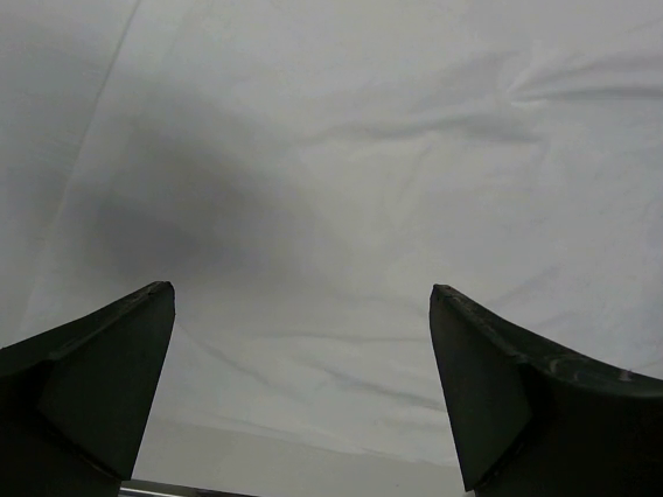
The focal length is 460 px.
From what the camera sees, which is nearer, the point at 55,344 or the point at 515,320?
the point at 55,344

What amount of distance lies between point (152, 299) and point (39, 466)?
57mm

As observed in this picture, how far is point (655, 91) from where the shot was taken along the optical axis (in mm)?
304

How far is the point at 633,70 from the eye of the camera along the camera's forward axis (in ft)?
0.963

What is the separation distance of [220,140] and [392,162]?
0.105 m

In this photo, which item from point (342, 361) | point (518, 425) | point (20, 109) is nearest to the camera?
point (518, 425)

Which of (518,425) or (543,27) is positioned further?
(543,27)

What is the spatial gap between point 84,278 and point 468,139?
0.250 m

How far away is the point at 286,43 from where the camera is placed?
0.242 m

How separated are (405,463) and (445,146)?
10.90 inches

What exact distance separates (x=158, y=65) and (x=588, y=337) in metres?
0.380

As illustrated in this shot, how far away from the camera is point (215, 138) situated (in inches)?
10.01

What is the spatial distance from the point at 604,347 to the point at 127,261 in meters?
0.383

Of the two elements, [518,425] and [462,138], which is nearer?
[518,425]

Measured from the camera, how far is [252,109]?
25.2 centimetres

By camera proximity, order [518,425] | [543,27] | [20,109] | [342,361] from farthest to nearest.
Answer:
[342,361] > [543,27] > [20,109] > [518,425]

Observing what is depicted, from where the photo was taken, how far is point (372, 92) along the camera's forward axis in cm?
26.3

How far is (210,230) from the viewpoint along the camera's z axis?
27.5cm

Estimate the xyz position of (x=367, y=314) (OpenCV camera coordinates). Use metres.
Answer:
(0.025, 0.046, 0.326)

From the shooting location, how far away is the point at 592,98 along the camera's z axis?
295 millimetres

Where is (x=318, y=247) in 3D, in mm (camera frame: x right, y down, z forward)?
(-9, 0, 295)

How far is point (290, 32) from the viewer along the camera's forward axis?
240 mm

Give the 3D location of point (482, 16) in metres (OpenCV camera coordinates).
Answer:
(0.086, -0.131, 0.259)
